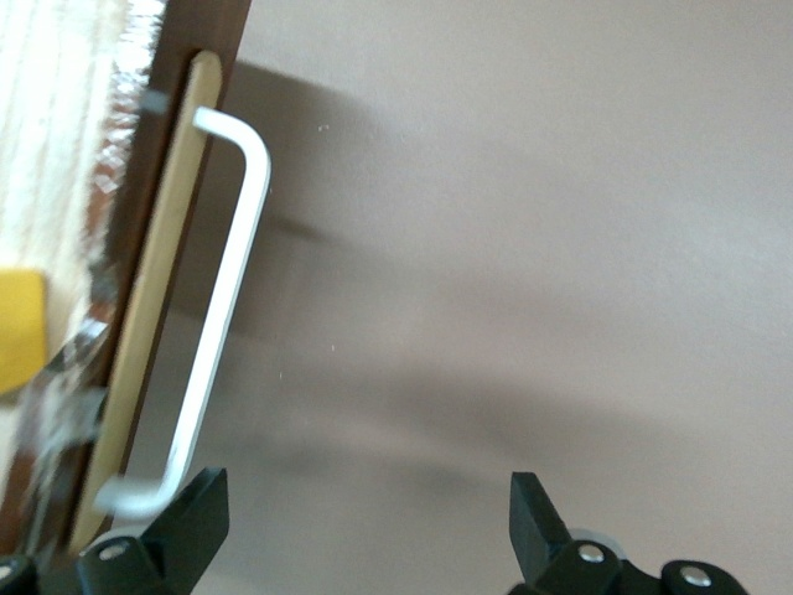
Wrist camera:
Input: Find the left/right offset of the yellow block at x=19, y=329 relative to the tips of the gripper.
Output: It comes to 0.152 m left.
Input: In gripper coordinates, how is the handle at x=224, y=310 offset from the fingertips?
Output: It needs 0.063 m left, 0.056 m up and 0.041 m forward.
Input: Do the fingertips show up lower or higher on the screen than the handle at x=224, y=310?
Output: The fingertips are lower in the photo.
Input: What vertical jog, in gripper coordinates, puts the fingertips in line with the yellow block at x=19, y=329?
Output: In the gripper frame, the vertical correction needed to align with the yellow block at x=19, y=329 is 0.047 m up.
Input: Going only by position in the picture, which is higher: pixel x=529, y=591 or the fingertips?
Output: In the picture, the fingertips appear higher than pixel x=529, y=591.
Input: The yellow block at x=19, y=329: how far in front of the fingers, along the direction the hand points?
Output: Approx. 0.043 m.
